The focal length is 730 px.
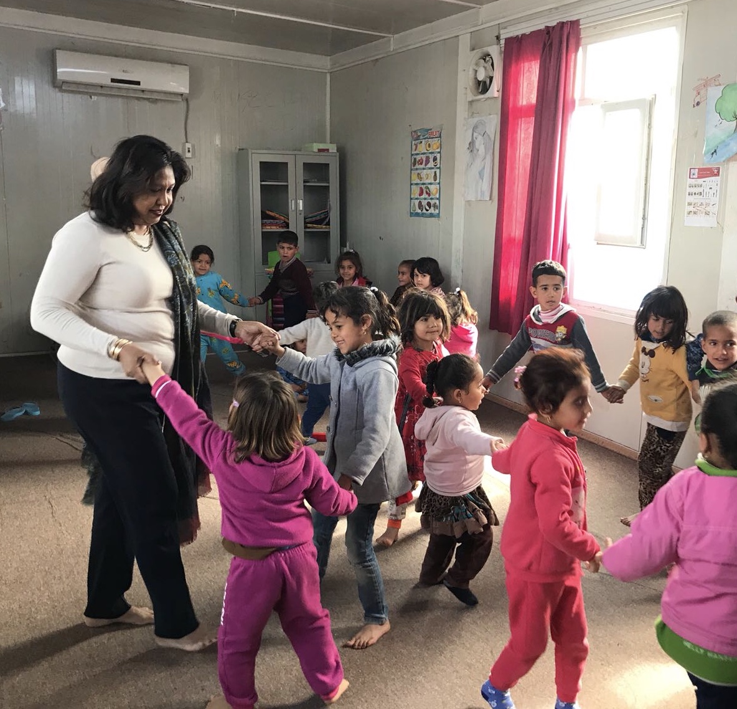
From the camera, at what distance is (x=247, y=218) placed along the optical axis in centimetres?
688

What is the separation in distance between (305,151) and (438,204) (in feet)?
6.28

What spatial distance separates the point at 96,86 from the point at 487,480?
15.9 feet

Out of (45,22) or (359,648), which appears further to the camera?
(45,22)

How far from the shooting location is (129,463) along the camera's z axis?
2027 millimetres

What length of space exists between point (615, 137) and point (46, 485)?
3.72 metres

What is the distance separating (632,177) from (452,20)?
80.0 inches

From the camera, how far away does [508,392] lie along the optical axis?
17.3 feet

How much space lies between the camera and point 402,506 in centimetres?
310

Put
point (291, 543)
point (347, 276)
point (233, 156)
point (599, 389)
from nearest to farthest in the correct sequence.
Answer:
point (291, 543), point (599, 389), point (347, 276), point (233, 156)

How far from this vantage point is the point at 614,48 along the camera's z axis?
14.1ft

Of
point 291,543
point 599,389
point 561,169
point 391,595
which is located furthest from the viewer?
point 561,169

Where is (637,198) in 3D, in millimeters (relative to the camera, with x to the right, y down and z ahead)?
(1553, -900, 4191)

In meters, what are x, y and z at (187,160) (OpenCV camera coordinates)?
(-1.69, -1.81, 6.77)

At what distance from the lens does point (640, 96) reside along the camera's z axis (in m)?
4.13

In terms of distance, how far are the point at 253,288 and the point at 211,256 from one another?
148 cm

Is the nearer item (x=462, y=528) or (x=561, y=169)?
(x=462, y=528)

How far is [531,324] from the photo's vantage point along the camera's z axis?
3.65 metres

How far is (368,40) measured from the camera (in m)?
6.35

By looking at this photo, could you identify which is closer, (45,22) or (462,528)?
(462,528)

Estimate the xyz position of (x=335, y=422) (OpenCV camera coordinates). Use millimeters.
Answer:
(-100, 206, 2217)

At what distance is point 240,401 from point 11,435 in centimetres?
319

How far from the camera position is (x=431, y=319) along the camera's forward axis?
285 cm
